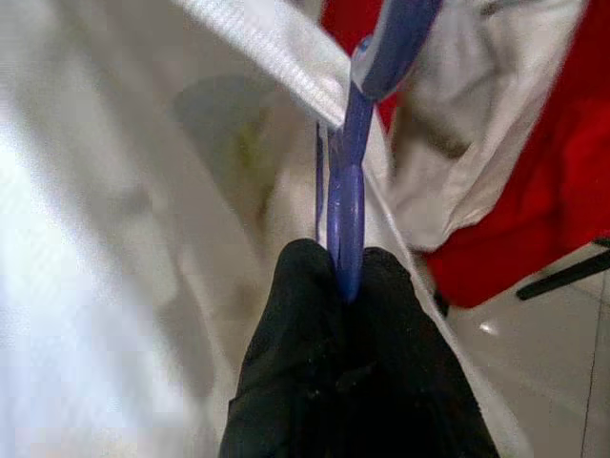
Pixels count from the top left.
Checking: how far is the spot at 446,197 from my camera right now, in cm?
43.6 cm
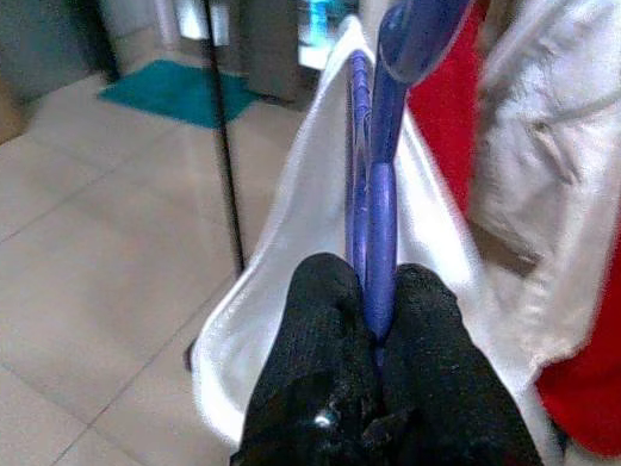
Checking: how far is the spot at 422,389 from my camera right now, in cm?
6.2 cm
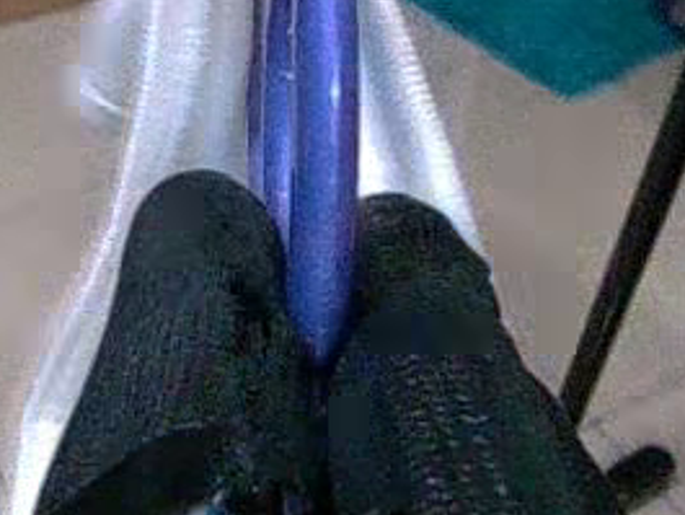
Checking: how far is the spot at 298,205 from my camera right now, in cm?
8.0 cm
